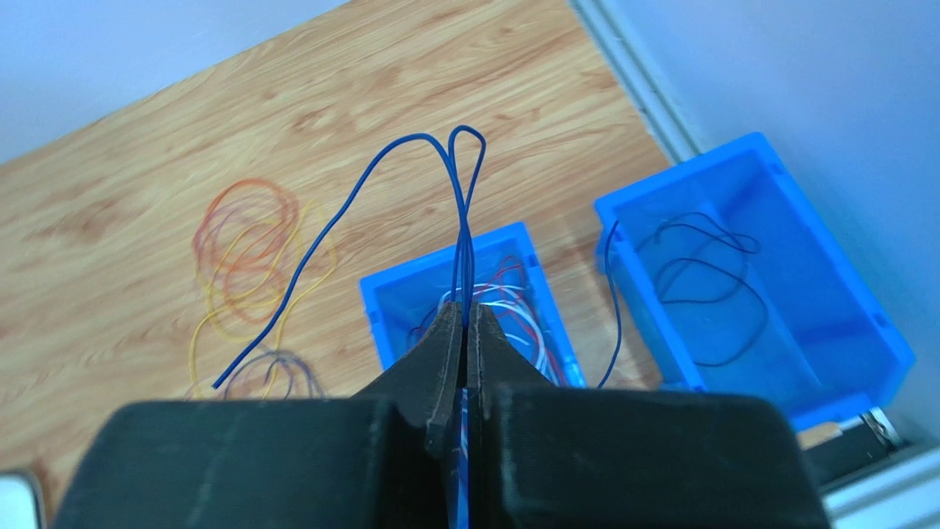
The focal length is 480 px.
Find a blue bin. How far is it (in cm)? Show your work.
Position in the image: (801, 329)
Edge pixels: (677, 166), (817, 423)
Apparent size = √((817 − 677)² + (423 − 166)²) = 293 px
Real size ≈ 23.9 cm
Depth = focal length × real size ÷ apparent size = 480 × 23.9 ÷ 293 = 39.2 cm
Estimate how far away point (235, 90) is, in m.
0.63
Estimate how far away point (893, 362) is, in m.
0.34
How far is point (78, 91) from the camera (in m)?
0.60
